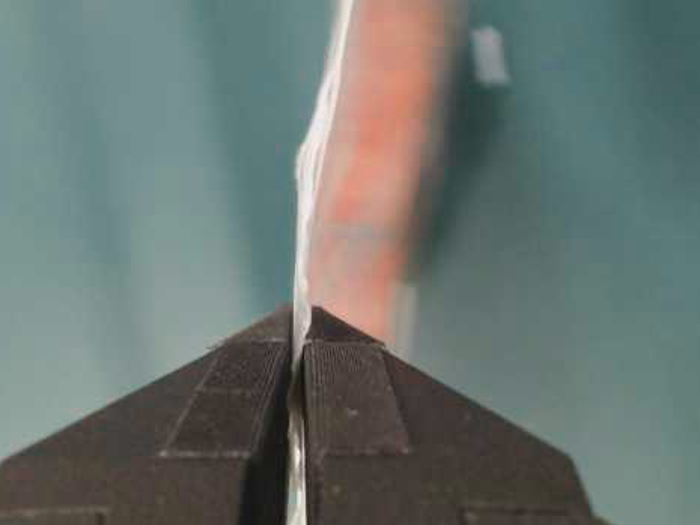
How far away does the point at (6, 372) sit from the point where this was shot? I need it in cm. The point at (6, 372) has a depth from the camera of 39.5 cm.
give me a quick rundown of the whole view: Two dark gripper jaws come up from the bottom and meet around a thin white strip. Behind the strip is a blurry orange-pink item, with a soft teal background all around.
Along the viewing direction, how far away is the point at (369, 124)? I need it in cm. The point at (369, 124) appears at a camera distance of 34.4 cm.
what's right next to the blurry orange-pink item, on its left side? A thin white, plastic-looking strip runs along its left side.
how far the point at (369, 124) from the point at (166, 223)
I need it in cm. The distance separating the point at (369, 124) and the point at (166, 223) is roughly 8.7 cm.
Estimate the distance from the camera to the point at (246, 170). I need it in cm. The z-distance from the camera to the point at (246, 170) is 35.9 cm.
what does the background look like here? It's a plain, out-of-focus teal or blue-green surface.
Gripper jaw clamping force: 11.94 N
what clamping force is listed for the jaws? 11.94 N
